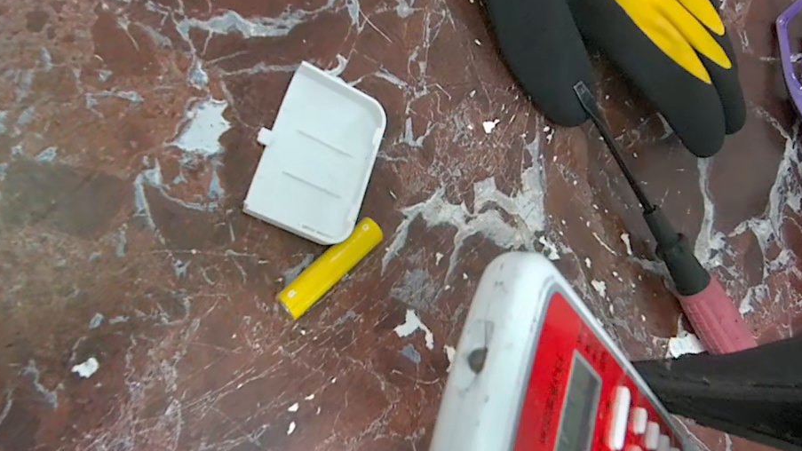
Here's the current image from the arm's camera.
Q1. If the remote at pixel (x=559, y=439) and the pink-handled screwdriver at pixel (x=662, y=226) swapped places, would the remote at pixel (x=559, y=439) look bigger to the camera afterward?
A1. no

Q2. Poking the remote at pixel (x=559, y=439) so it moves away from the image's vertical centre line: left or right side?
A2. left

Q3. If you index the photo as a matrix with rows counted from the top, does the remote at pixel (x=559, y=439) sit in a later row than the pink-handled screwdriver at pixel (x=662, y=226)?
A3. yes

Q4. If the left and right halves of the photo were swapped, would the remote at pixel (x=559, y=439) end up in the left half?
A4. yes

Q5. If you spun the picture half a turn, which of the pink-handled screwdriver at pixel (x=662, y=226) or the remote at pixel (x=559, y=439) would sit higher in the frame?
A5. the remote

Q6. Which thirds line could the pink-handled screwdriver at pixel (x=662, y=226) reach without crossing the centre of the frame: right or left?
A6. right

